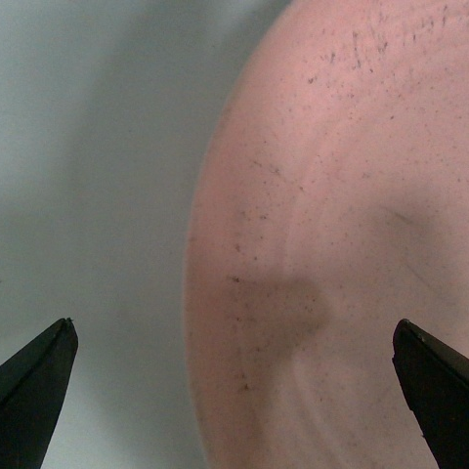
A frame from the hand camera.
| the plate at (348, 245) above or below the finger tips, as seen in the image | above |
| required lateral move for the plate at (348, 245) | right |
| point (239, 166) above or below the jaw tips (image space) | above |
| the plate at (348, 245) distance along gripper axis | 2.9 centimetres |
